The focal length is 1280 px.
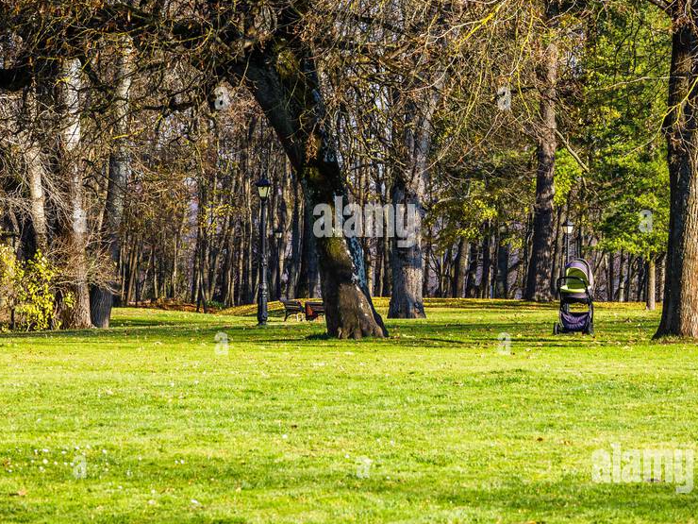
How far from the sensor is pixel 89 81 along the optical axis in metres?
23.6

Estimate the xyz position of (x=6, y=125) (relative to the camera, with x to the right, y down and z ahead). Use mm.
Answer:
(-7932, -3164, 29747)

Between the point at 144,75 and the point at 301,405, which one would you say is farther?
the point at 144,75

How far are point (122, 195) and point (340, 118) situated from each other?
12.2 m

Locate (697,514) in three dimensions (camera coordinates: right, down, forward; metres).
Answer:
(2.62, 1.89, 9.58)

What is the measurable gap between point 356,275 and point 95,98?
592 cm

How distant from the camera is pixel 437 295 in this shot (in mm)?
76812

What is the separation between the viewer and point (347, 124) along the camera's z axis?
22885 mm

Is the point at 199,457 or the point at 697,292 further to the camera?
the point at 697,292

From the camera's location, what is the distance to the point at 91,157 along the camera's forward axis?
1326 inches

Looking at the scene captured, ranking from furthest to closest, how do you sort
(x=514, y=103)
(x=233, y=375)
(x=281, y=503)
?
(x=514, y=103) → (x=233, y=375) → (x=281, y=503)

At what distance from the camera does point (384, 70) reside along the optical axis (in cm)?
2207

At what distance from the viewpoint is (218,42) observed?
21806 mm

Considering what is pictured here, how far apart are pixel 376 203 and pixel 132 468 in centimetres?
4253

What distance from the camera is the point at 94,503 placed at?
996 centimetres

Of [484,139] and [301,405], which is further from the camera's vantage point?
[484,139]

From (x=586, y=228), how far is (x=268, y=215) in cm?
1678

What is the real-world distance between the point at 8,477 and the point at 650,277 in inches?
1545

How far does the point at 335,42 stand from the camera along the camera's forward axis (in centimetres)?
2069

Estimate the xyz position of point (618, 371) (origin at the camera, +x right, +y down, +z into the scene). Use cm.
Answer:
(392, 159, 1857)

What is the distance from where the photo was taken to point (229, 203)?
63.2 metres

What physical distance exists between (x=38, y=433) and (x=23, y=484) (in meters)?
2.59

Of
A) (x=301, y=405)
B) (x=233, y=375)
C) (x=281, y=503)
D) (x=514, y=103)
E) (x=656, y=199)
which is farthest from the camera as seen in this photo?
(x=656, y=199)
